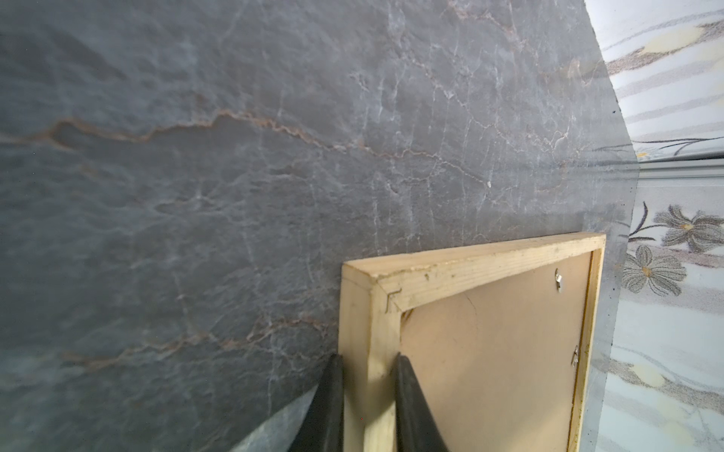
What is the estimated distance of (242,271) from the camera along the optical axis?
0.08 m

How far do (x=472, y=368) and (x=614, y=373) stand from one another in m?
0.70

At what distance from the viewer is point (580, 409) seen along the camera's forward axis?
0.977 feet

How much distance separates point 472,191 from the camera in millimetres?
147

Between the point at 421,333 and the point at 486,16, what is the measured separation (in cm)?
16.4

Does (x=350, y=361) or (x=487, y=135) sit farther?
(x=487, y=135)

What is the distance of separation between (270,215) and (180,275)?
2.8 centimetres

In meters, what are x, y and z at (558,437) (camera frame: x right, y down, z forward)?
(0.203, 0.217, 0.273)

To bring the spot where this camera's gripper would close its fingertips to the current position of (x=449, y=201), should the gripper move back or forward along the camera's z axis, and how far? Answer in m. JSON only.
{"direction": "forward", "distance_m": 0.040}

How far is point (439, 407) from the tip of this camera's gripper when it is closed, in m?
0.06

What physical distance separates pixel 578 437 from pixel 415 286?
1.243 feet

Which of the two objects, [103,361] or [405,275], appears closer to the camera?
[103,361]

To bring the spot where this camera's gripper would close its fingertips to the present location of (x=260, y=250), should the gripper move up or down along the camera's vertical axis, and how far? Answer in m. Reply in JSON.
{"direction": "up", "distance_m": 0.043}

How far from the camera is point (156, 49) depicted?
0.06 m

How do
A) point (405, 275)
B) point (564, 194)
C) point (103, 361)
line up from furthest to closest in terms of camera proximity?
point (564, 194) > point (405, 275) > point (103, 361)

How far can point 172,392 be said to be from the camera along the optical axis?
69mm

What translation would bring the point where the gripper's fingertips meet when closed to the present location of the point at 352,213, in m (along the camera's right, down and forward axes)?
(-0.006, -0.055, 0.005)

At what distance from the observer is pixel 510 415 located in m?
0.19

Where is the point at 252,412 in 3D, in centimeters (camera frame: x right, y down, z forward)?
(-3.9, 5.8, 8.2)

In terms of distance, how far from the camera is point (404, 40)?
0.352 feet

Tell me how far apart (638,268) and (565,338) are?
51.8cm

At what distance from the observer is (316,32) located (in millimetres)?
84

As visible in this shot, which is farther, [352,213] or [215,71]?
[352,213]

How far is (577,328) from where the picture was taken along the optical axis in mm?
279

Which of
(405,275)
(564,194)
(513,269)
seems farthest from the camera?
(564,194)

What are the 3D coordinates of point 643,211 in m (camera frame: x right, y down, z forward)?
(0.628, -0.027, 0.582)

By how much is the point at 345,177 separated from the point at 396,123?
0.111ft
